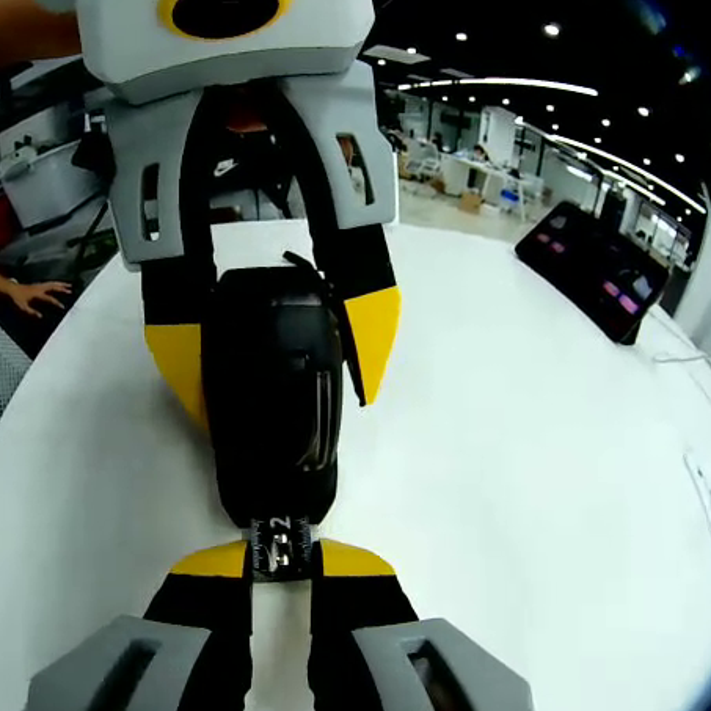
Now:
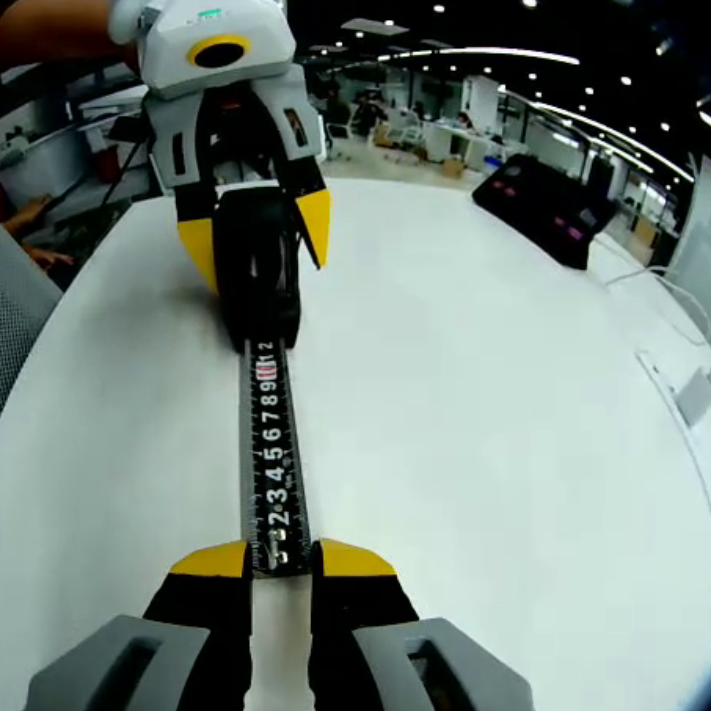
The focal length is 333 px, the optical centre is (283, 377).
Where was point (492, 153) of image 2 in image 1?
[508, 187]
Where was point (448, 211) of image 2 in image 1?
[490, 266]
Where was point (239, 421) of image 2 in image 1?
hidden
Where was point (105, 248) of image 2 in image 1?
[87, 300]
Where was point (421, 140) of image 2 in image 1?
[439, 172]
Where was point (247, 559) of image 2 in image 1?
on the gripper
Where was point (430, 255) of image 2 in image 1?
[484, 344]
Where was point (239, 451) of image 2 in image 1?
hidden
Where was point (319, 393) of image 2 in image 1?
hidden
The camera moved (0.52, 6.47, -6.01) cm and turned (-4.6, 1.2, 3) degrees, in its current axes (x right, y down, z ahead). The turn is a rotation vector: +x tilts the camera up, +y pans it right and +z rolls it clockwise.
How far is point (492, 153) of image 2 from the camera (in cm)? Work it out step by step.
Match in image 1: (508, 187)
Lens distortion: too large to triangulate
Estimated depth ≈ 287.9 cm
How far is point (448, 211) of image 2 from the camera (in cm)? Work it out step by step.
Match in image 1: (490, 266)
Lens distortion: too large to triangulate
Estimated depth ≈ 36.0 cm
